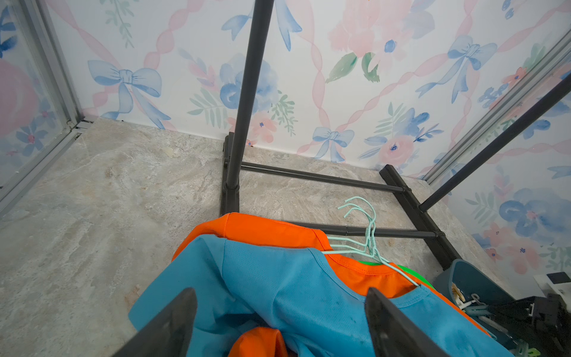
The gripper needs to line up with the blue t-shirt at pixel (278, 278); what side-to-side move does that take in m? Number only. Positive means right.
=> -0.003
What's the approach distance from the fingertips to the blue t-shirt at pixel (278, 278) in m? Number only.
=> 0.086
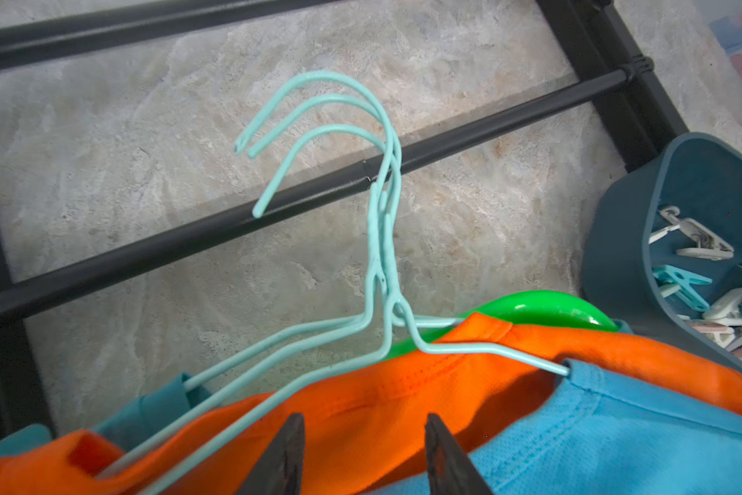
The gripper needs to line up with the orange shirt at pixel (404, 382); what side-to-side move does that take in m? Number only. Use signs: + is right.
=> 0.016
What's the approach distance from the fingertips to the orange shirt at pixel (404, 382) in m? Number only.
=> 0.020
